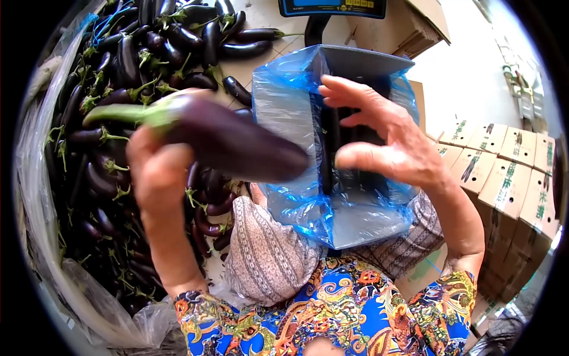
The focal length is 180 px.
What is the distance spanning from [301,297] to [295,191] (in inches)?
7.52

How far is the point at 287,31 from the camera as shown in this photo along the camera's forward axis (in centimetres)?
70.6

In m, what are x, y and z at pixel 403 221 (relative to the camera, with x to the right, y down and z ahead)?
(0.213, 0.079, 0.286)

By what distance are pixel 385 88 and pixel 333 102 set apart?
215mm

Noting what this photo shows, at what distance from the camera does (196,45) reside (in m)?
0.378

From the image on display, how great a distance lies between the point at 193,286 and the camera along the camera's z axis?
10.17 inches

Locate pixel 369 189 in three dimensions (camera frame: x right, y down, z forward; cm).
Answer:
(20.8, 2.5, 44.5)

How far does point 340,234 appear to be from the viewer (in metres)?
0.301

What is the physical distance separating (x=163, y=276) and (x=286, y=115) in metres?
0.359

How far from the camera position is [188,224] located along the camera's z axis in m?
0.633

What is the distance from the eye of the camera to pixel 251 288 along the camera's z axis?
19.9 centimetres

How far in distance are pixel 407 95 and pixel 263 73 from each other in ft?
0.996

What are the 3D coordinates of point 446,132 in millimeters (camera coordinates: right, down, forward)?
(811, -248, 656)

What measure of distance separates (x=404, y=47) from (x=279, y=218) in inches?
19.13

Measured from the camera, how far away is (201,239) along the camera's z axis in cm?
64.0

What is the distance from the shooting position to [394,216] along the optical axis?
1.028 feet

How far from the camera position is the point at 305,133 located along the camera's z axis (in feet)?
1.021
